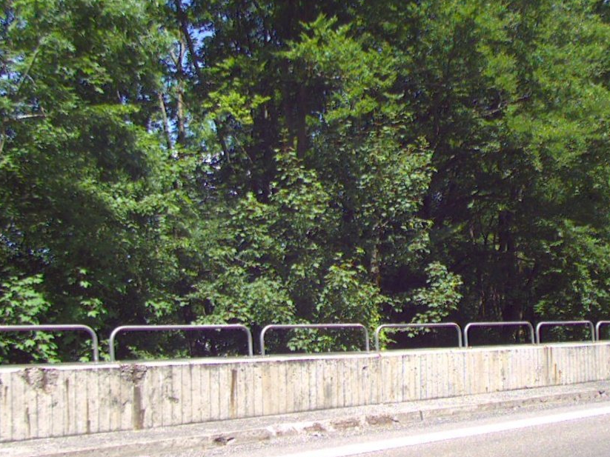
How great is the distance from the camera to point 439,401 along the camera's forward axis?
33.9 ft

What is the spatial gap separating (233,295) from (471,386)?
6.34m

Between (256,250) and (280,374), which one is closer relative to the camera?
(280,374)

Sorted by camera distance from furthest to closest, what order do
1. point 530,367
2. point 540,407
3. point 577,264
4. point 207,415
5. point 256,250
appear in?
point 577,264, point 256,250, point 530,367, point 540,407, point 207,415

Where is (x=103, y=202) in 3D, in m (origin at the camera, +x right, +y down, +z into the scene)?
(-4.20, -0.51, 15.33)

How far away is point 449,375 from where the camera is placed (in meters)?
11.1

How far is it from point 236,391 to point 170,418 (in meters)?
0.92

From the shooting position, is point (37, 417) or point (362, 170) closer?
point (37, 417)

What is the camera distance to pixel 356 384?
9.88 metres

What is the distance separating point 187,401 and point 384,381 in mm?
3204

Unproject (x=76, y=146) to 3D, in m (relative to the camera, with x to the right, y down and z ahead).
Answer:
(-3.86, -1.33, 12.53)

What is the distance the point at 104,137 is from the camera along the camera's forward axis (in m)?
11.8

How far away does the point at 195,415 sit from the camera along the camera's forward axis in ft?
27.0

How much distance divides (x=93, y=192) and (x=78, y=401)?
8.65 metres

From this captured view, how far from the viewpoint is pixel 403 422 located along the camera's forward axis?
29.9ft

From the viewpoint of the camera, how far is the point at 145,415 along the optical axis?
307 inches

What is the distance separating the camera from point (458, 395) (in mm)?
10872

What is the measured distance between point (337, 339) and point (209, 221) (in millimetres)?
3967

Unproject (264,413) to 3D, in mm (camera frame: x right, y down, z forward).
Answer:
(-499, 2173, 8812)

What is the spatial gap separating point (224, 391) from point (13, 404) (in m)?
2.44

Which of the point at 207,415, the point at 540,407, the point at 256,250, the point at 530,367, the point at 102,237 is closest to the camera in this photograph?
the point at 207,415

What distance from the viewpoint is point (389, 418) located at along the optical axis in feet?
30.3
